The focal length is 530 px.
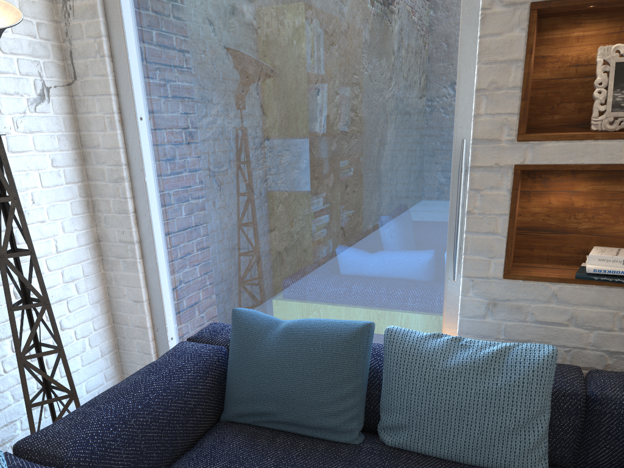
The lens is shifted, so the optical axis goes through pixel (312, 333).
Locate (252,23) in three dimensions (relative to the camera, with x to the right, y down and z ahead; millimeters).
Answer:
(-235, -1223, 2099)

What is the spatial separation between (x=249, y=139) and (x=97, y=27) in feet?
2.62

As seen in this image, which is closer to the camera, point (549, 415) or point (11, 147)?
point (549, 415)

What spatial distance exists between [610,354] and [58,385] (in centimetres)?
198

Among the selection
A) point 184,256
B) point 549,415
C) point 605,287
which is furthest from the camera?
point 184,256

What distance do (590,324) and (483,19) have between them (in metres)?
1.00

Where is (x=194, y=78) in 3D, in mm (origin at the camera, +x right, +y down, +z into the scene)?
(-502, -1091, 2275)

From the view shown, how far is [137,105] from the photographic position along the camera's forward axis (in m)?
2.38

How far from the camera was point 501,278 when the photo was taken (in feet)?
5.93

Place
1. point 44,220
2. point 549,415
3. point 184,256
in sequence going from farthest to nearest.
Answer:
1. point 184,256
2. point 44,220
3. point 549,415

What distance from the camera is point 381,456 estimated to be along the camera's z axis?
167cm

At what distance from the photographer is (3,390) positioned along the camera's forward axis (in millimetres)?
2278

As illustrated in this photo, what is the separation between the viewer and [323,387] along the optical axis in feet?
5.67

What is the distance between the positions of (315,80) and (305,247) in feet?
2.19

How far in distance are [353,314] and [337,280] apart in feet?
0.55

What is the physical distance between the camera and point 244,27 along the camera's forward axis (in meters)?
2.12

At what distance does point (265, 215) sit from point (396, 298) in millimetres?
688

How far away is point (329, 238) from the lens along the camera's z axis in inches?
90.2

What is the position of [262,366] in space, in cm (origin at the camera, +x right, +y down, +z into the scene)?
(-17, 11, 180)

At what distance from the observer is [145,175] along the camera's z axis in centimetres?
248

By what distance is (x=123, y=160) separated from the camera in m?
2.46

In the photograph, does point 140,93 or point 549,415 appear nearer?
point 549,415
